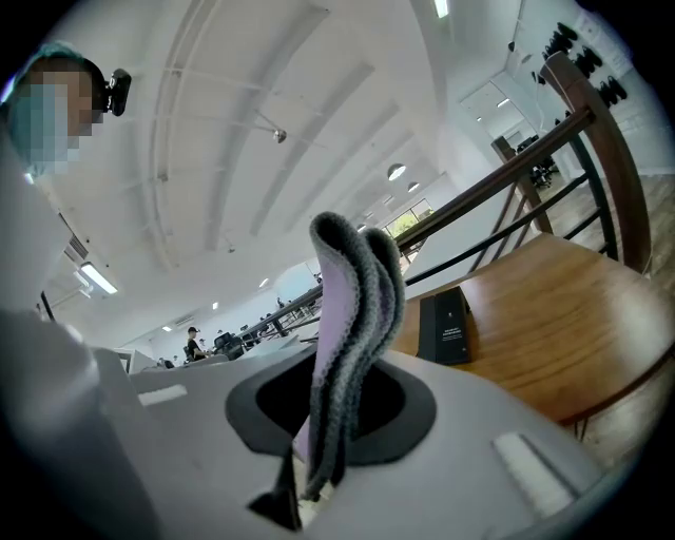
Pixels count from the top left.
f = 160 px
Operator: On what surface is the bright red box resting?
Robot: The box is black, not red; it rests on a brown wooden surface.
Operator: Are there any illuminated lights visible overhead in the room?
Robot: Yes, several illuminated lights are visible overhead.
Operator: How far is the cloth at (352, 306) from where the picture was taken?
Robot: approximately 0.07 m
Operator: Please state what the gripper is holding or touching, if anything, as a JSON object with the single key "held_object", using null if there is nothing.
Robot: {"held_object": "folded purple and grey cloth"}
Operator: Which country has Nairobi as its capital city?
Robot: Kenya
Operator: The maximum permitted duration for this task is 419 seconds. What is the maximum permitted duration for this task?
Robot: 419 seconds
